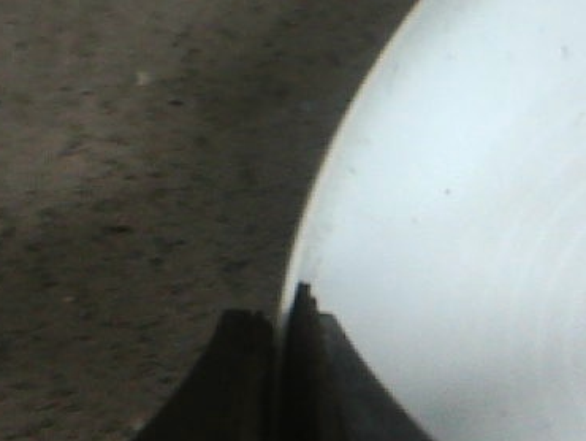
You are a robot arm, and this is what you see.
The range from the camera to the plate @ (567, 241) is 0.174m.
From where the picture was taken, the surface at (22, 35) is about 0.174m away.
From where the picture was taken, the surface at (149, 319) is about 0.183m away.
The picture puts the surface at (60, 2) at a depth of 0.178m.
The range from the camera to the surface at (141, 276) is 0.183m.
